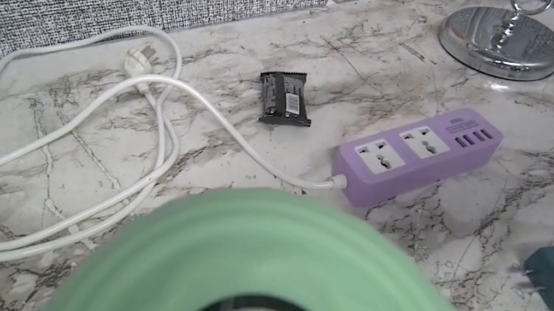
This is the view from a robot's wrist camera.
(1) Planning a pinch grasp on the purple power strip at (x=390, y=162): how wide is it? Answer in a sentence.
Solution: A gripper closing on the purple power strip at (x=390, y=162) needs an opening of about 5.4 cm.
(2) What distance separates the purple power strip at (x=390, y=162) from the camera? Answer in a sentence.
Solution: Looking through the camera, the purple power strip at (x=390, y=162) is about 31.7 cm away.
